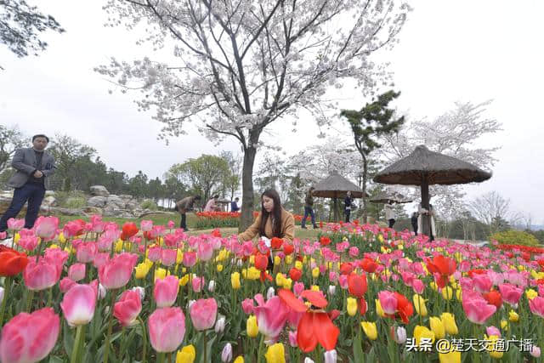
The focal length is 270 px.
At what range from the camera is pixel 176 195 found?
5066cm

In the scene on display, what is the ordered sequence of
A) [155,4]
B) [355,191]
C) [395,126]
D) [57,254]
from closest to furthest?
[57,254], [155,4], [355,191], [395,126]

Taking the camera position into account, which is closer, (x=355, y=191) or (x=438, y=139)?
(x=355, y=191)

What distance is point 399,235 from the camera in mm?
6703

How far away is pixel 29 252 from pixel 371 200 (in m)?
19.8

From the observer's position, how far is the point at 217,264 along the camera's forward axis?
8.60 ft

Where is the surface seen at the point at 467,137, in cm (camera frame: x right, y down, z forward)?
(1519, -343, 2089)

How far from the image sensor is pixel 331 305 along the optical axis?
1.97 metres

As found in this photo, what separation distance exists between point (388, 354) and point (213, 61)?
9.45m

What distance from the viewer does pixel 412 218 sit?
619 inches

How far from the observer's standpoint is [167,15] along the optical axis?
26.9 ft

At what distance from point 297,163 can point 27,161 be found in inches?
1040

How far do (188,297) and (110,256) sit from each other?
1.26 metres

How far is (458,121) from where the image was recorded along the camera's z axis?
21.5 m

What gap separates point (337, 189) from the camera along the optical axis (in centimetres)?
1438

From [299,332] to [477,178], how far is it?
10.5 metres

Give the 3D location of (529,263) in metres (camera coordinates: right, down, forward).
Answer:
(3.52, 1.12, 3.69)

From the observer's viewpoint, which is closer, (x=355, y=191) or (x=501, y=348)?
(x=501, y=348)

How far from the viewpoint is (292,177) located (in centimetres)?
3300

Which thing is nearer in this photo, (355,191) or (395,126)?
(355,191)

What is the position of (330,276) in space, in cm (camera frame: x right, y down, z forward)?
(49, 80, 226)

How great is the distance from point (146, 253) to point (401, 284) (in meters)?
2.38

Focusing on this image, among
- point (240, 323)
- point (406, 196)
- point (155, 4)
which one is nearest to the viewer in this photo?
point (240, 323)
